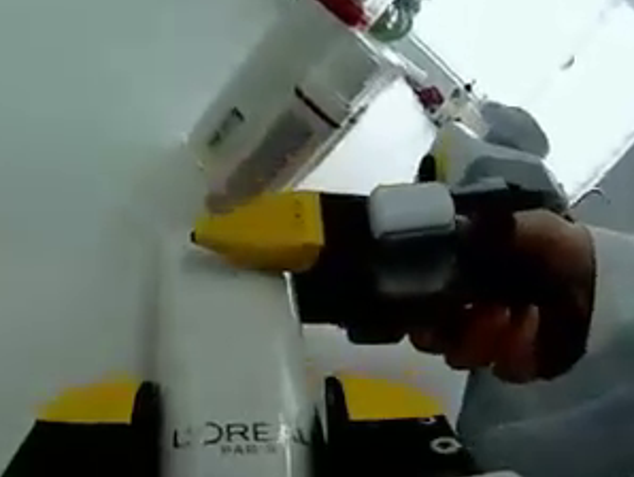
From the look of it, the point at column 177, row 169 is 9.4 inches from the camera.
In camera coordinates, the point at column 211, row 133 has a depth of 9.8 inches.
distance from the point at column 211, row 133 to the point at column 537, row 365 is roughly 8.5 inches
Depth comparison of the point at column 596, row 143 and the point at column 537, row 365: the farther is the point at column 596, row 143.
The point at column 596, row 143 lies at a distance from the point at column 177, row 169 of about 98.2 inches.
The estimated depth of the point at column 54, row 273 from the camera is 5.7 inches.
The z-distance from the camera to the point at column 228, row 147 is 9.8 inches.
The distance from the camera to the point at column 622, row 145 is 79.1 inches.
